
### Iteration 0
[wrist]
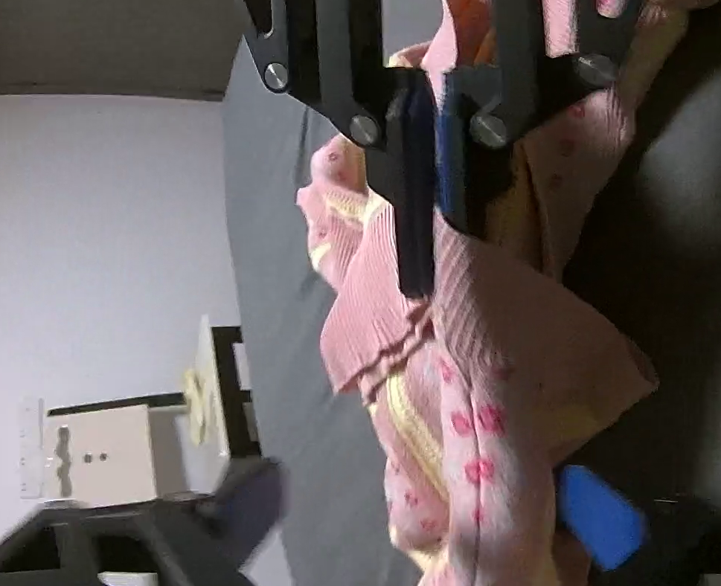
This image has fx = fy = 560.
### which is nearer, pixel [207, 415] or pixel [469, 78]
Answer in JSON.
{"value": "pixel [469, 78]"}

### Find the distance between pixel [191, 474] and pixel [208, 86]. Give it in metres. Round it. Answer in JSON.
{"value_m": 2.1}

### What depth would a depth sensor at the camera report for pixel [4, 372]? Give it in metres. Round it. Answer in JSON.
{"value_m": 1.6}


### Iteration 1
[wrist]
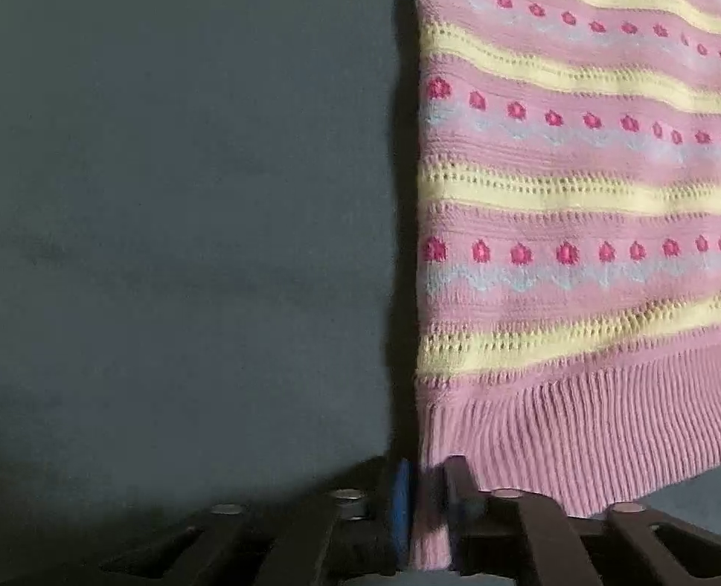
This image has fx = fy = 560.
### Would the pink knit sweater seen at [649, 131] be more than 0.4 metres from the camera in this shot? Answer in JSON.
{"value": false}

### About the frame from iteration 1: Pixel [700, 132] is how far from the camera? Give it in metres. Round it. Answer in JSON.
{"value_m": 0.2}


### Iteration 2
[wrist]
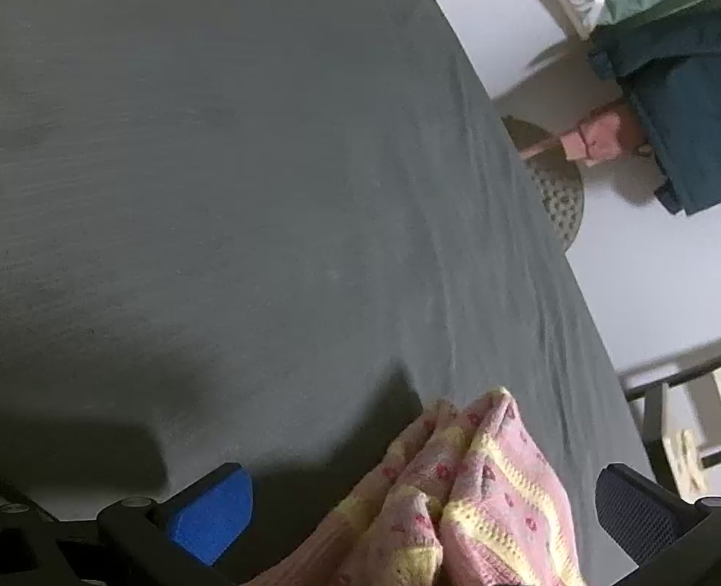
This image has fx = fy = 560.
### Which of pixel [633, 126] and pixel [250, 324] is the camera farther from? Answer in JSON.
{"value": "pixel [633, 126]"}

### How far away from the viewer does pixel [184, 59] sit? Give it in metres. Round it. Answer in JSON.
{"value_m": 0.2}


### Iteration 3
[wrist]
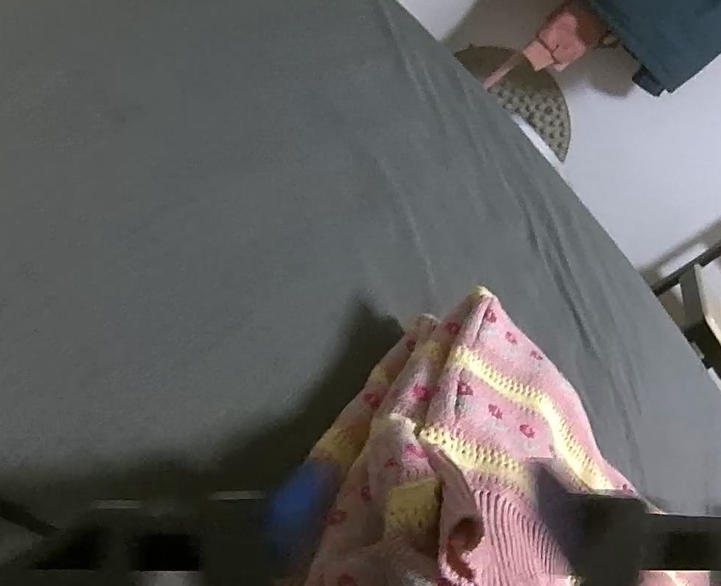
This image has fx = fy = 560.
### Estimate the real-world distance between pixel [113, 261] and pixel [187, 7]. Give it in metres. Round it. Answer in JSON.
{"value_m": 0.2}

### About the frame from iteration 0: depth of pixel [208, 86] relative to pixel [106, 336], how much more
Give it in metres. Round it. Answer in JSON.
{"value_m": 1.0}

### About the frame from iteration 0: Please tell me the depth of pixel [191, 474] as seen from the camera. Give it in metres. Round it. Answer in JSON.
{"value_m": 1.7}

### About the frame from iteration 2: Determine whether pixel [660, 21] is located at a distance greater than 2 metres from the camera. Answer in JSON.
{"value": false}

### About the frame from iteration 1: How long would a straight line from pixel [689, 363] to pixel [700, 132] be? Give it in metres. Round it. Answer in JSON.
{"value_m": 0.1}

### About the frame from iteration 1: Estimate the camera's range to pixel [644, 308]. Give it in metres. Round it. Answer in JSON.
{"value_m": 0.2}

